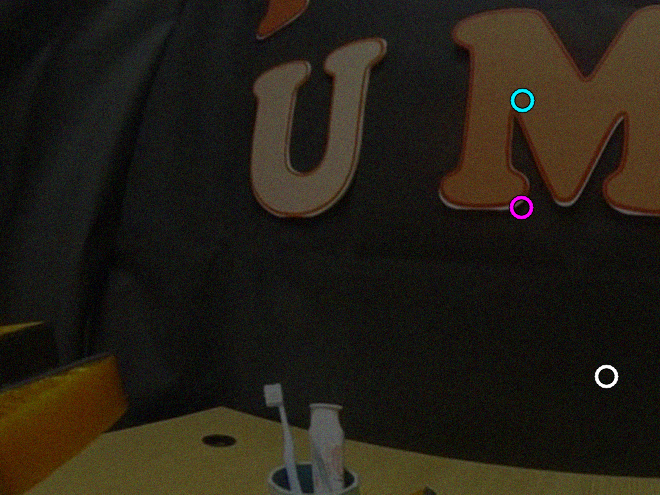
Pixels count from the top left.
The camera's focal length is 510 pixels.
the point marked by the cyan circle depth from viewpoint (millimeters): 511
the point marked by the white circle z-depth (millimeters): 462
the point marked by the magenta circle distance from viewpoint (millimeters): 519
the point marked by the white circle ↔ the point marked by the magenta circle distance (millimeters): 238
